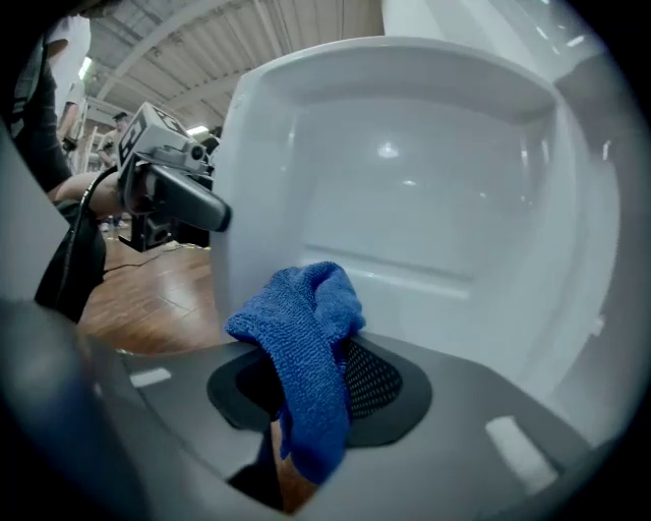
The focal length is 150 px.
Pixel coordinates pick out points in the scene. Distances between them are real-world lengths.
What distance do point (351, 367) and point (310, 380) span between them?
0.029m

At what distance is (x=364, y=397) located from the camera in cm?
6.9

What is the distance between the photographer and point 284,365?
0.226 ft

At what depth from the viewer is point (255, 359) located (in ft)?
0.207

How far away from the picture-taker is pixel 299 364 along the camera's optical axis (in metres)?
0.072

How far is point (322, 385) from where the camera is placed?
7.1 centimetres

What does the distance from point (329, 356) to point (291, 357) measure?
0.022m

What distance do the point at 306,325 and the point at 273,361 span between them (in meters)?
0.027

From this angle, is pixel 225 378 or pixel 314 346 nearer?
pixel 225 378

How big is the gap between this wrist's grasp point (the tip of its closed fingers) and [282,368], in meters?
0.041

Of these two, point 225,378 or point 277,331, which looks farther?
point 277,331

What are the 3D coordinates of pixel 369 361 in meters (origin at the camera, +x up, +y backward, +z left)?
(-0.056, -0.071, -0.025)

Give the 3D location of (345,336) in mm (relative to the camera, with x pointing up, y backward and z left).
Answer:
(-49, -87, -14)

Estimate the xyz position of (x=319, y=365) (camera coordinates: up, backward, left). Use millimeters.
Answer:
(-61, -75, 2)

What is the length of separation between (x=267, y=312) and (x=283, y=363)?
1.17 inches

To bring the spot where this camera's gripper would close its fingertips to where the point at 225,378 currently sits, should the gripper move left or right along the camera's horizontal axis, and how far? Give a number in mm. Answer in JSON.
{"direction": "left", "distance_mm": 33}

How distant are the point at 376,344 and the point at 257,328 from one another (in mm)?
66

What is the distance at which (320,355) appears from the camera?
0.077 metres

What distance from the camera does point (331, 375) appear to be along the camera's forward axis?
7.5cm

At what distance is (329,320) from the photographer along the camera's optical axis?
0.286ft

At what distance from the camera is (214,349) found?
0.208 ft

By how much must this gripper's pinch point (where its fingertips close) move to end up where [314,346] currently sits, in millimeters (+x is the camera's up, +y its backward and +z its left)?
(3, 28, -2)
